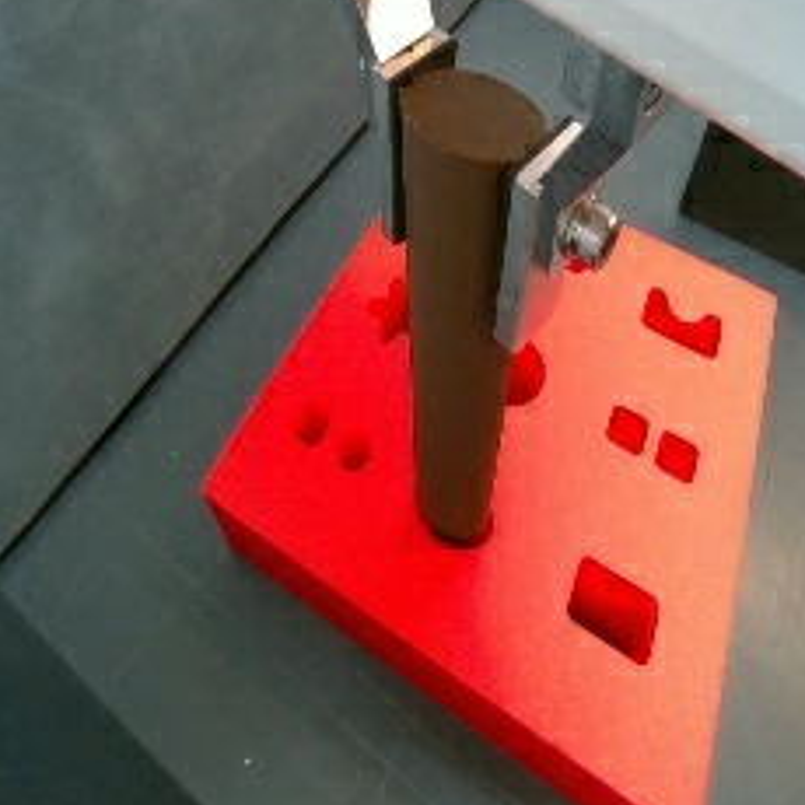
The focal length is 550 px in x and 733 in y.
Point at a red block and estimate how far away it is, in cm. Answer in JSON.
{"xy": [533, 645], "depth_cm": 22.3}
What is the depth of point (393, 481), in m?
0.256
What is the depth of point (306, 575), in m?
0.245
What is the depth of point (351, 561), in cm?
23.8
